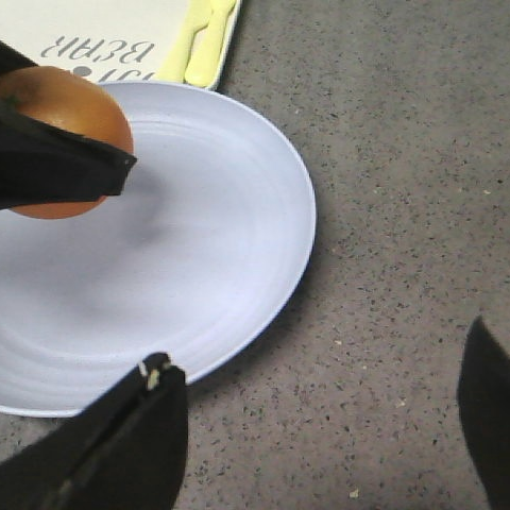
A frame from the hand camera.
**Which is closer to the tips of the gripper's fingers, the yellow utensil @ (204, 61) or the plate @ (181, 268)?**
the plate

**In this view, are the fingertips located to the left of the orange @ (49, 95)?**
nope

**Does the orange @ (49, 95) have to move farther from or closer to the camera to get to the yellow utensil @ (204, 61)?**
farther

